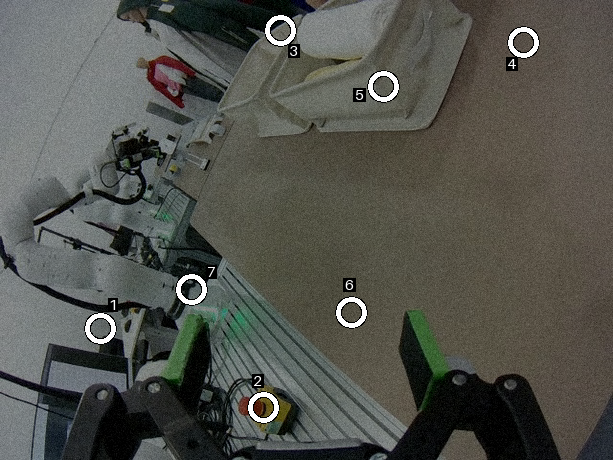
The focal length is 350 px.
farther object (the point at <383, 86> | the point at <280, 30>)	the point at <280, 30>
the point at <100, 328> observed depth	382.5 centimetres
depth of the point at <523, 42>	31.4 centimetres
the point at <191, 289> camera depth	101.7 centimetres
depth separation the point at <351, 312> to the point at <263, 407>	20.2 centimetres
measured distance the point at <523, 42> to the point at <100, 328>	483.6 centimetres
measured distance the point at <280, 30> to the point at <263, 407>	79.5 centimetres
